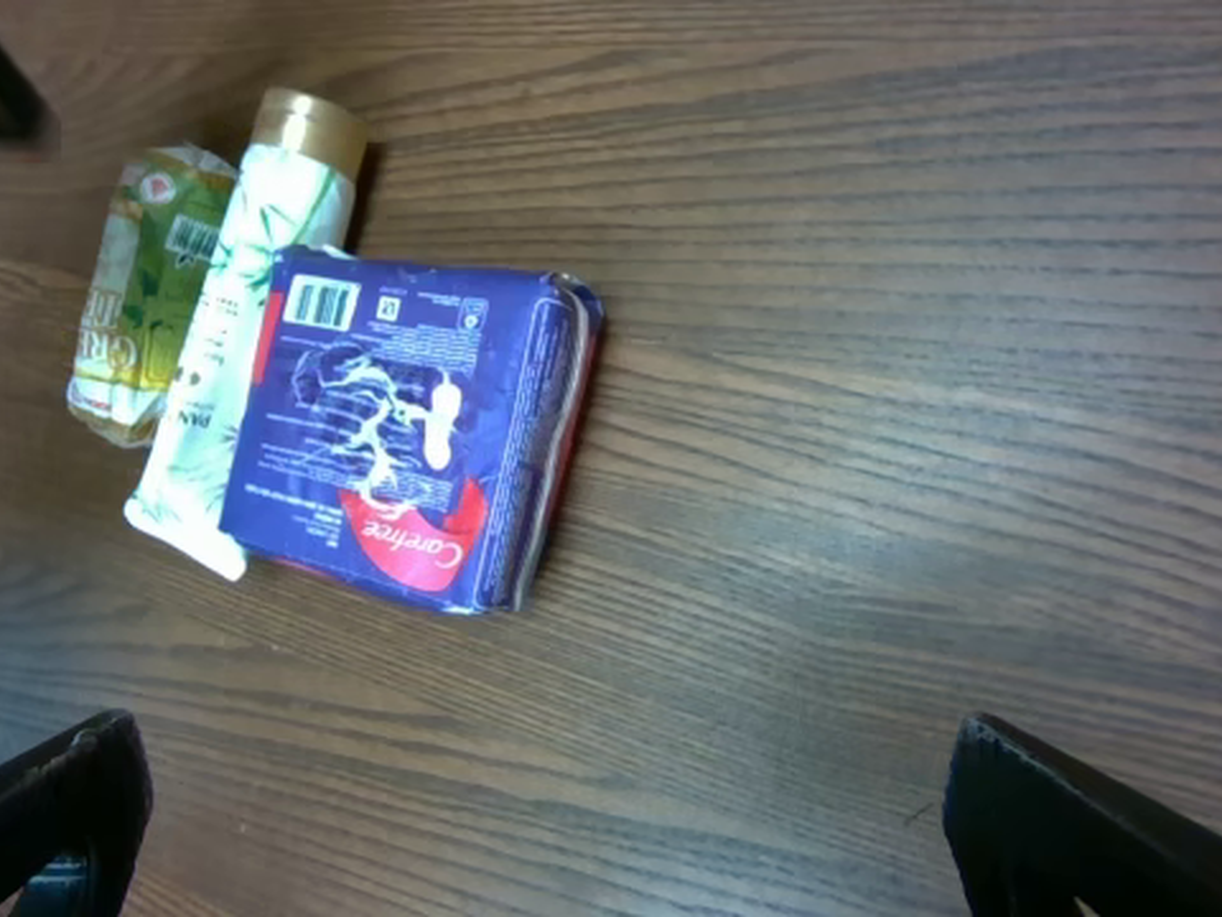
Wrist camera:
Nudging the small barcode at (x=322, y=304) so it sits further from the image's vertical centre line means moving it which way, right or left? Left
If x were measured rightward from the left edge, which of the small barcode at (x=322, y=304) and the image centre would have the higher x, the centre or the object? The centre
